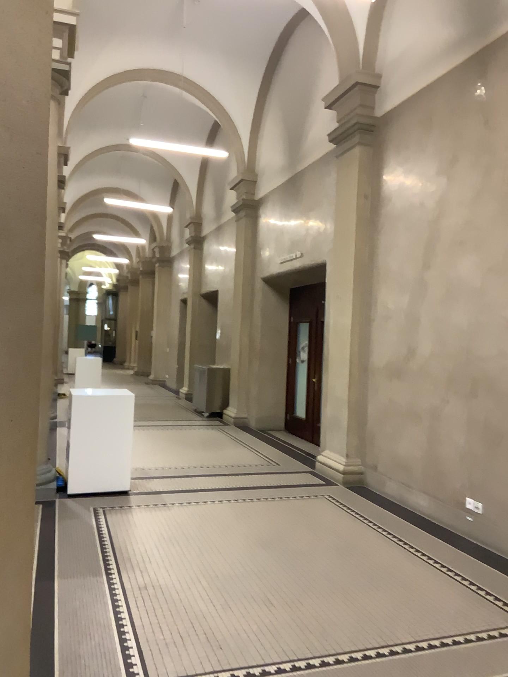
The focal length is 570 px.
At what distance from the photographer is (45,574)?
370 centimetres

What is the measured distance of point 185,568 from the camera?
3.89 m

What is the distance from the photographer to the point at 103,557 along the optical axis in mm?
3988

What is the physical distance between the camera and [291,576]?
3852 millimetres

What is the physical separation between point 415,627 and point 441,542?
1629mm

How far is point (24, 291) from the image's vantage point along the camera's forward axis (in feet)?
5.11

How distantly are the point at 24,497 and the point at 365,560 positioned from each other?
3.28 m

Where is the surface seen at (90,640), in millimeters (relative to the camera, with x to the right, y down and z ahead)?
(-849, 1610, 2955)

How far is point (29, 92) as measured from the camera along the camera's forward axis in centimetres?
158

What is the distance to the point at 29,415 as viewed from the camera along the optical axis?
1578 millimetres

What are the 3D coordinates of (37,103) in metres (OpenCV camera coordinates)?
(-0.61, -0.65, 1.61)

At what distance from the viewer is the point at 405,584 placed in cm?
380

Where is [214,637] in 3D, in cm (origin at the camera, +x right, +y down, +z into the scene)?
(-21, 164, 304)

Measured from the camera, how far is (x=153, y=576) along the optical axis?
3734mm

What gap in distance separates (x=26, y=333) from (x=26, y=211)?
334mm
